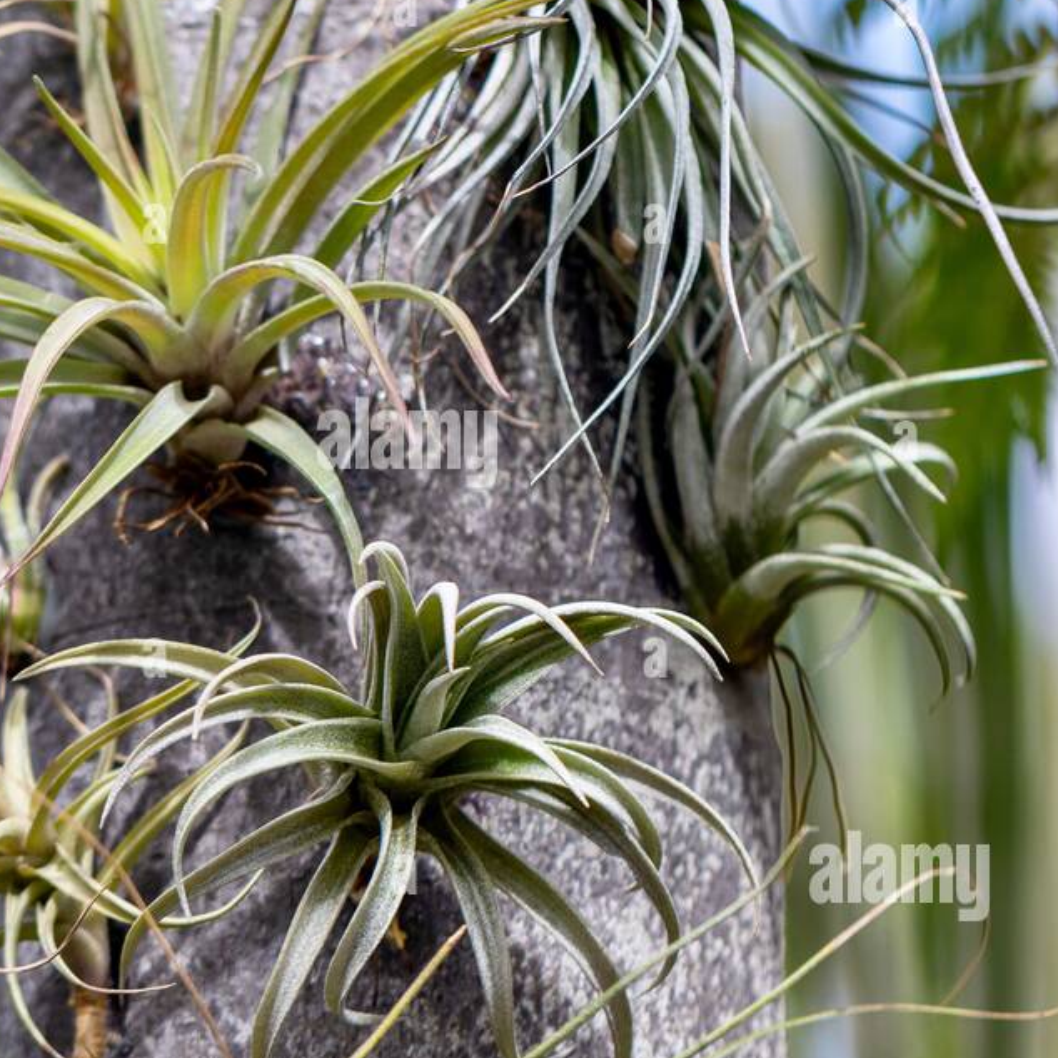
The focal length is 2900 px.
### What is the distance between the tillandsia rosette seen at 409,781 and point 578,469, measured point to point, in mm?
About 140 mm.

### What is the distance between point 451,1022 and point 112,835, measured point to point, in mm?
About 112 mm.

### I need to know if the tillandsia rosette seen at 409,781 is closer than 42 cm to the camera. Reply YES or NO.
NO.

